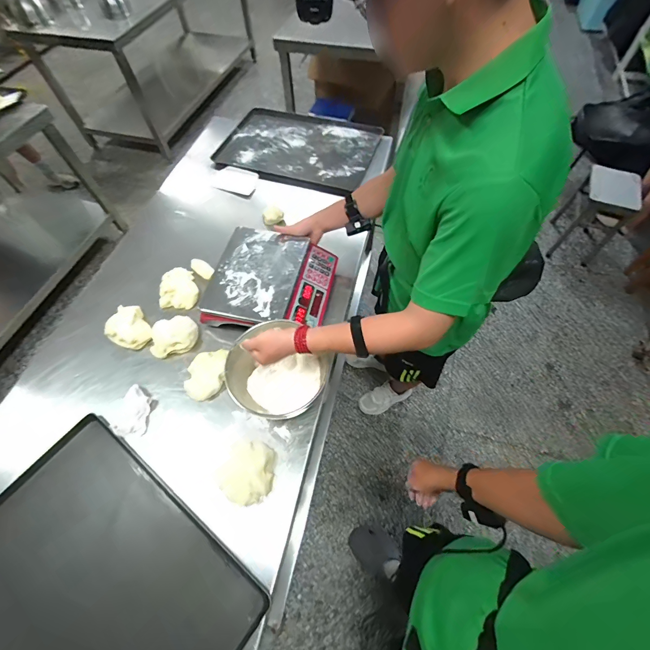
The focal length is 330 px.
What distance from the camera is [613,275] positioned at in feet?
5.885

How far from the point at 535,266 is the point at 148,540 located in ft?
3.316

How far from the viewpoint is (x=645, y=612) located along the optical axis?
23.7cm

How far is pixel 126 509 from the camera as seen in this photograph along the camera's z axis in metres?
0.691

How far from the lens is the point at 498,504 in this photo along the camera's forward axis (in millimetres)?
496

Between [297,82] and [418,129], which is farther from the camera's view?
[297,82]

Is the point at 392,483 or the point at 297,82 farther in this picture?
the point at 297,82

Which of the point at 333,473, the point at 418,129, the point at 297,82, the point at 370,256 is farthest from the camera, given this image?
the point at 297,82

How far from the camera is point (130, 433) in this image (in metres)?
0.761

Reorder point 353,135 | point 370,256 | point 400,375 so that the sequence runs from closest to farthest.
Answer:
point 400,375
point 353,135
point 370,256

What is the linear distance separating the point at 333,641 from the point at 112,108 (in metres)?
3.012

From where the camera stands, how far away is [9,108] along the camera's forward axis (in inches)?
58.19

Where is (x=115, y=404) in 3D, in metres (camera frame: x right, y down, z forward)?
(-0.502, 0.191, 0.789)

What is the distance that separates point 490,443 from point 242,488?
1172 millimetres

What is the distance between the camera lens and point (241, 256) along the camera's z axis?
894 mm

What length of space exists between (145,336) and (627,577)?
962 mm

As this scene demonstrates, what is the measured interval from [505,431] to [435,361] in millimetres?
800

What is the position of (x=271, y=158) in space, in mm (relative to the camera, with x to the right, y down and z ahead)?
(-202, -628, 1236)

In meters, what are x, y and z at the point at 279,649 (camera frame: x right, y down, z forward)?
(-0.153, 1.102, 1.115)

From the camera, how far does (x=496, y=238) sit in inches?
19.49

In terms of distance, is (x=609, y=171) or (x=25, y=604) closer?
(x=25, y=604)

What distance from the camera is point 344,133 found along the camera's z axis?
1264mm

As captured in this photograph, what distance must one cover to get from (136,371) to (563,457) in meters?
1.632
